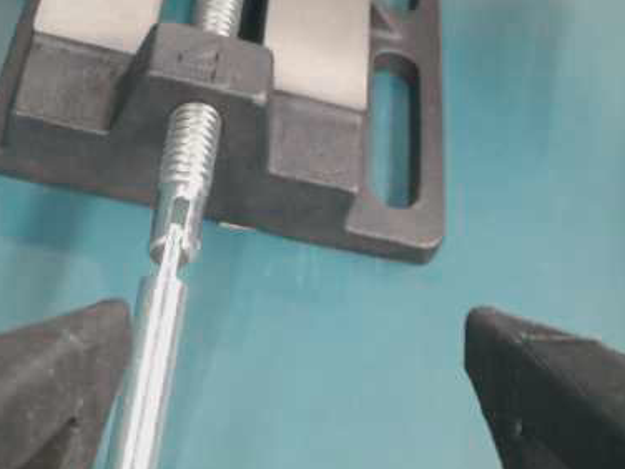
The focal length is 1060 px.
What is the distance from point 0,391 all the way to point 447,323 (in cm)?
21.7

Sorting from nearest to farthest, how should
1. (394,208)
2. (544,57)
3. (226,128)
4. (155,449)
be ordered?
(155,449), (226,128), (394,208), (544,57)

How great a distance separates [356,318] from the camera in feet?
1.009

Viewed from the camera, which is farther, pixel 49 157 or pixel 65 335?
pixel 49 157

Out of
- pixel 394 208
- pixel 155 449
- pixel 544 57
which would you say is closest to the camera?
pixel 155 449

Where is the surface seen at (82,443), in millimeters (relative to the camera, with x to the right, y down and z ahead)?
(-31, 28, 142)

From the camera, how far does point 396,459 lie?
28.4cm

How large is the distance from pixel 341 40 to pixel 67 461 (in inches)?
8.67

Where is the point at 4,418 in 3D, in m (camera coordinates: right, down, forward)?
(-0.032, 0.019, 0.109)

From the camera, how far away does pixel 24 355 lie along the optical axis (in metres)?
0.125

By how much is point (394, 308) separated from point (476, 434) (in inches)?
1.73

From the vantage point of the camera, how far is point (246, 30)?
1.143 feet

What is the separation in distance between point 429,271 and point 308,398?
63mm

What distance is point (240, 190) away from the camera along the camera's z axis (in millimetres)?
301

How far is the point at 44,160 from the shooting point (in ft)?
0.966

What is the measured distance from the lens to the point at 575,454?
12.2 cm

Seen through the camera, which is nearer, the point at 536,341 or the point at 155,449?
the point at 536,341

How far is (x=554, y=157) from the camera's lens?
14.64 inches

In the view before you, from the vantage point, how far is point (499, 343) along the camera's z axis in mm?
150

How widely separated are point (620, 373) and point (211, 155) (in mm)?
165

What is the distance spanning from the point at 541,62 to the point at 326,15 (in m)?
0.103

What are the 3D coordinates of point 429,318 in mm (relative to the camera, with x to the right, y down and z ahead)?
(35, 25, 315)

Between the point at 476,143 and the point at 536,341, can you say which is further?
the point at 476,143
